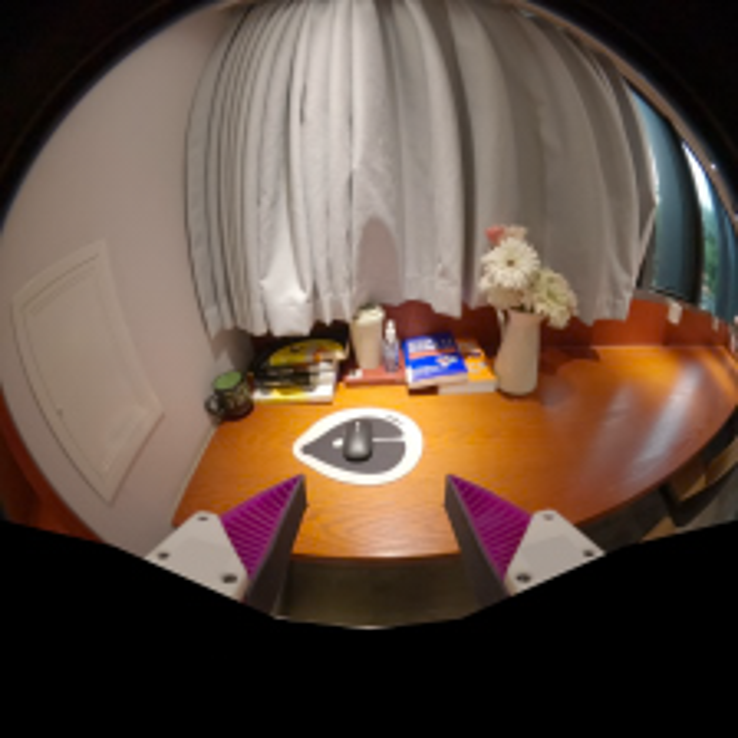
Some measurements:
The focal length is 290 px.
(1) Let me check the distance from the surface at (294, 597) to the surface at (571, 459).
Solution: They're about 114 cm apart.
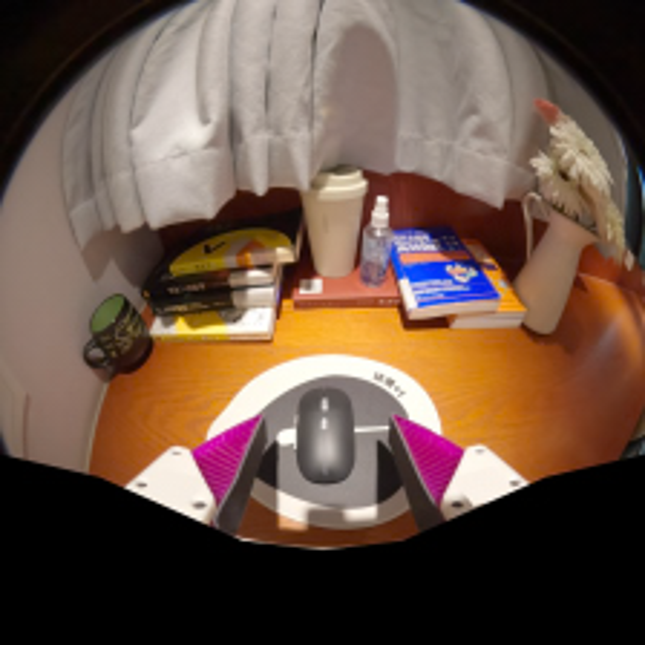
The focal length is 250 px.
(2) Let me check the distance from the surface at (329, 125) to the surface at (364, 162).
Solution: They're about 10 cm apart.
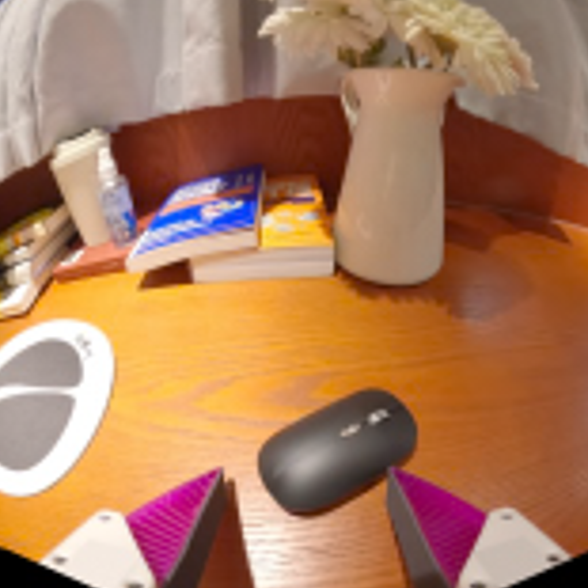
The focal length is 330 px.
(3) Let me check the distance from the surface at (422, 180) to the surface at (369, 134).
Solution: They're about 6 cm apart.
